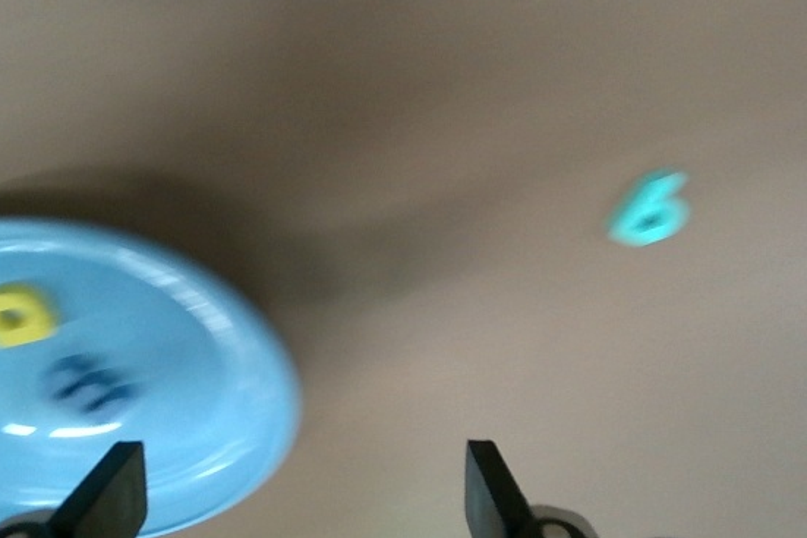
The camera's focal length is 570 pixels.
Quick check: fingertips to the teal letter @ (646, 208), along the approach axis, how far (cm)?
The teal letter @ (646, 208): 8.0 centimeters.

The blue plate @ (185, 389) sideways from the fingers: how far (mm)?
It's 63 millimeters left.

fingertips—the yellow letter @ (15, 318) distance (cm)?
Around 14.1 centimeters, I'd say.

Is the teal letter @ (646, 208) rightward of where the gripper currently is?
Yes.

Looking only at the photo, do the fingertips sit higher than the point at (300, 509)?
Yes.

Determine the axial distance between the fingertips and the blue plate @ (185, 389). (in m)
Looks like 0.096 meters.

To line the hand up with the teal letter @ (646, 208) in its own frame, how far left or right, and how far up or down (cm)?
Go 13.8 centimeters right and 6.9 centimeters up.

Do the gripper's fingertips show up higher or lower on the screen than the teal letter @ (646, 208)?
The gripper's fingertips are lower in the frame.

